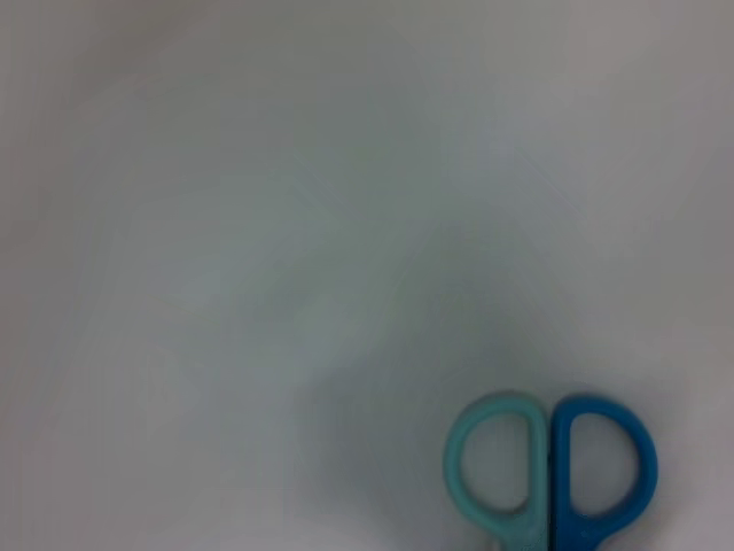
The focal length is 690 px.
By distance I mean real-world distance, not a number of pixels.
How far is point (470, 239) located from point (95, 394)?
109 mm

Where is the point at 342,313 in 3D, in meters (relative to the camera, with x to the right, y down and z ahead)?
(-0.009, 0.010, 0.184)

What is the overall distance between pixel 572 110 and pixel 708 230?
0.045 metres

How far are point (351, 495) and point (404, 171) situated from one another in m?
0.086

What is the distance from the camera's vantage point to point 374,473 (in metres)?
0.182

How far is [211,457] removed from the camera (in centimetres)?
18.6

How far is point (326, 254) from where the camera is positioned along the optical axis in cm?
18.5

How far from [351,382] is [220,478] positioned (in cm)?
4.3

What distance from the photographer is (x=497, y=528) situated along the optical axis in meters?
0.177

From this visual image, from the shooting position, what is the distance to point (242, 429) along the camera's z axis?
0.185 metres

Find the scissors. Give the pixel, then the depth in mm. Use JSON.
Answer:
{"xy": [551, 471], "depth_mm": 179}

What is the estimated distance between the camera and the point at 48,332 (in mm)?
190

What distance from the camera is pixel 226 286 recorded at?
0.613ft

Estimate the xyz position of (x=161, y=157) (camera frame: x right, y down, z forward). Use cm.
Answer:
(-5.8, -3.2, 18.9)

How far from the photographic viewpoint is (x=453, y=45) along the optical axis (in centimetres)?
18.3
